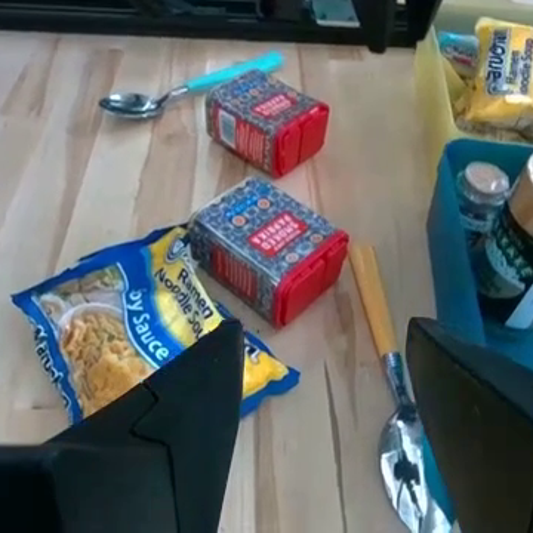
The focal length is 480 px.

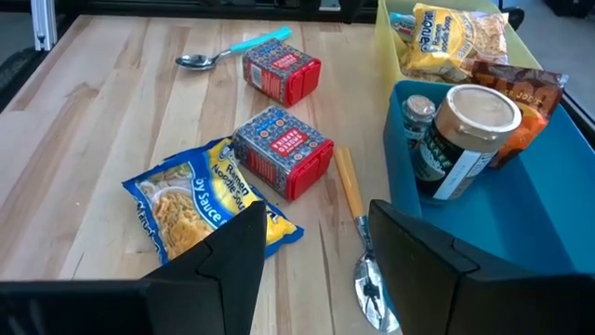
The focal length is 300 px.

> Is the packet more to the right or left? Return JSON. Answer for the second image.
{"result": "left"}
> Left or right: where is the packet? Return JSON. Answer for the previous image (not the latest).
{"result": "left"}
